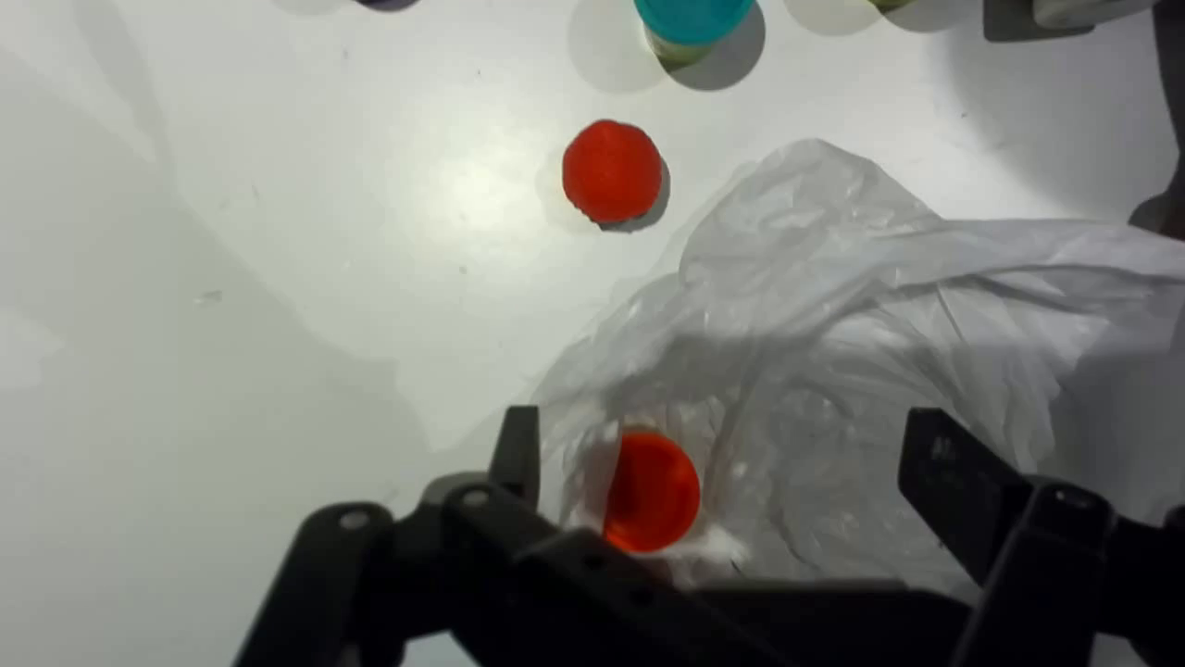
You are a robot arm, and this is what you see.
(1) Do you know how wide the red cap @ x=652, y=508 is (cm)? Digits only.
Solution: 3.8
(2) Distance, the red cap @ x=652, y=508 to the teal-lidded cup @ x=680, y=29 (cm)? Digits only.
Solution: 19.7
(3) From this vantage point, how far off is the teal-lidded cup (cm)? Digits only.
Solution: 27.2
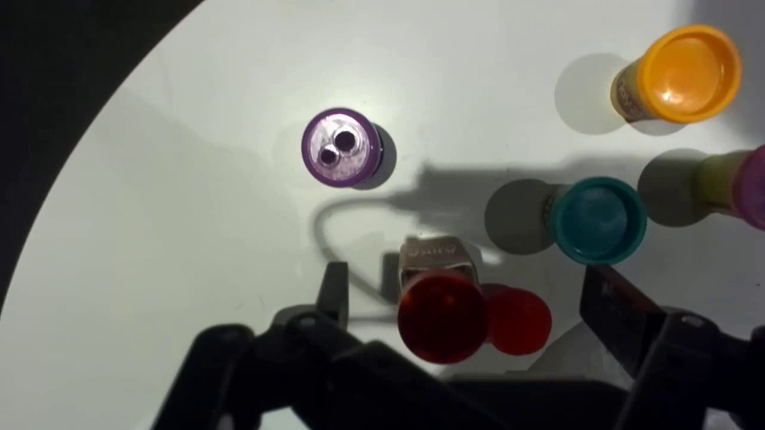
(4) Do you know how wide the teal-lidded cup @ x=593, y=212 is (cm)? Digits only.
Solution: 5.0
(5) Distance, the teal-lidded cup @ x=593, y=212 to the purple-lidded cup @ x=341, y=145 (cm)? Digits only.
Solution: 15.0
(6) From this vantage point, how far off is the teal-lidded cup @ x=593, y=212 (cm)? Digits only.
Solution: 25.2
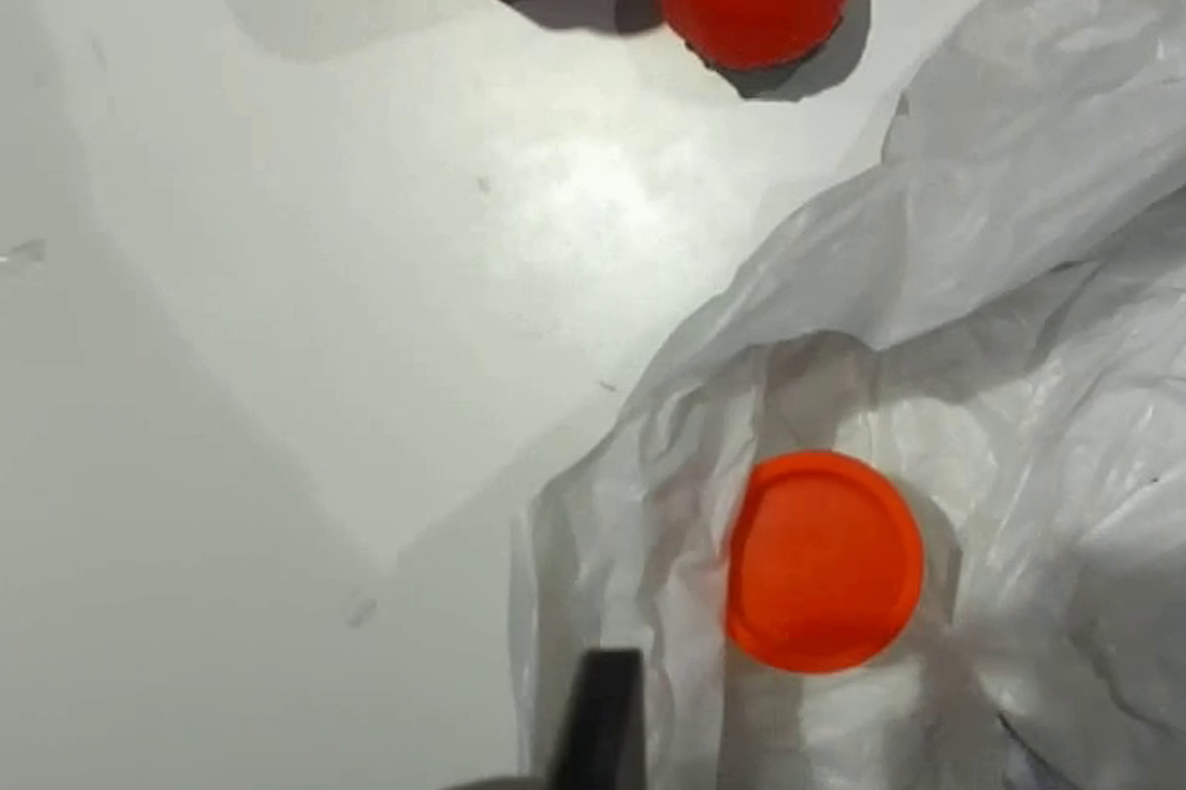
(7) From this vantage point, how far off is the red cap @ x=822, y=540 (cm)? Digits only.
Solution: 30.2
